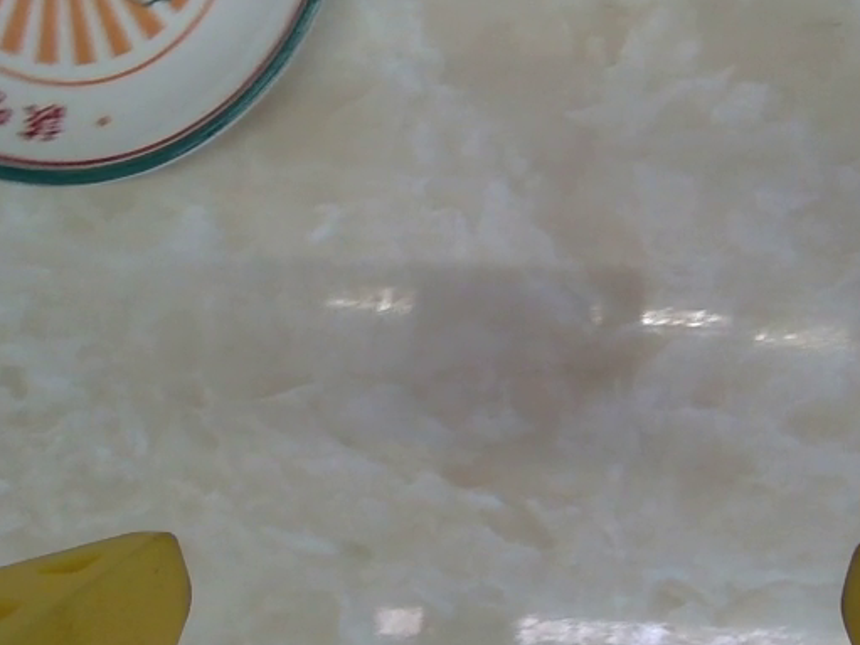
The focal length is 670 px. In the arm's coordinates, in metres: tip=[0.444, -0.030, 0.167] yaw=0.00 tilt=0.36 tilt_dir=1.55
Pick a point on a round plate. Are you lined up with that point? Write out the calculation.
Round plate: at (137, 39)
Spot straight below the gripper: (512, 382)
Gap right in the picture ≈ -0.130 m
Gap up in the picture ≈ 0.121 m
Picture right, in the arm's axes = (cos(yaw), sin(yaw)) = (cos(0.00), sin(0.00)) = (1.000, 0.000)
Picture up, in the arm's axes = (-sin(yaw), cos(yaw)) = (0.000, 1.000)
Move = gap right * picture right + gap up * picture up = -0.130 * (1.000, 0.000) + 0.121 * (0.000, 1.000) = (-0.130, 0.121) m
New position = tip + move = (0.444, -0.030) + (-0.130, 0.121) = (0.314, 0.091) m
Length of the move = sqrt((-0.130)^2 + 0.121^2) = 0.178 m
Lined up (within 0.02 m)? 0.178 >= 0.02, so no
